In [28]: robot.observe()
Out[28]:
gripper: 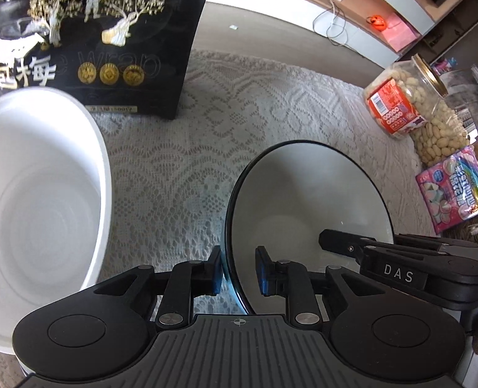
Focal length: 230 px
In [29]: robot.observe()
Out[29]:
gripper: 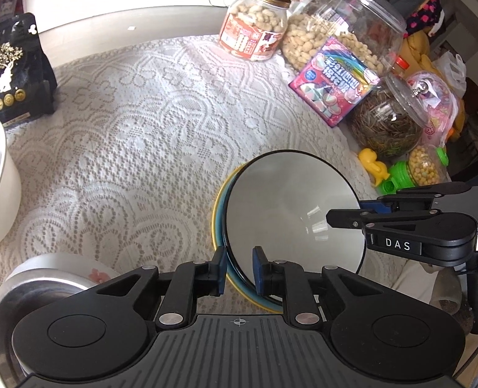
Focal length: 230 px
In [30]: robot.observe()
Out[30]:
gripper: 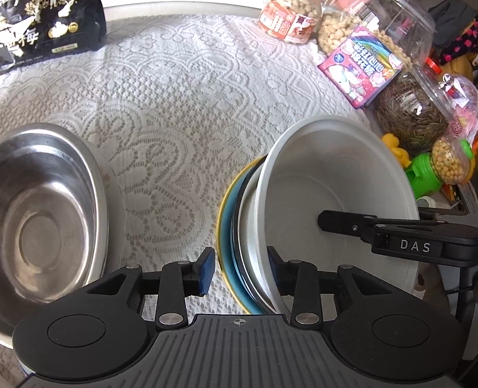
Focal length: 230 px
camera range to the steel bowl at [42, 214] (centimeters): 15.1
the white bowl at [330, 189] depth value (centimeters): 18.0
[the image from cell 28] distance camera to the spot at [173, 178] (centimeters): 17.8
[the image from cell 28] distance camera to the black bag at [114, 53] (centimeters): 12.0
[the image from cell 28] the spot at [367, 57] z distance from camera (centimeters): 154.0
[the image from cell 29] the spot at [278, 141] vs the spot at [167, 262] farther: spot at [278, 141]
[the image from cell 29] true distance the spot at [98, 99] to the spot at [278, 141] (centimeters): 26.9
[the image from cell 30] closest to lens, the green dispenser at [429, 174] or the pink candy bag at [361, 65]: green dispenser
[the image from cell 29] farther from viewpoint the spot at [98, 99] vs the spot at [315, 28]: spot at [315, 28]
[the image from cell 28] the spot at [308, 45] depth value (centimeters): 118.9
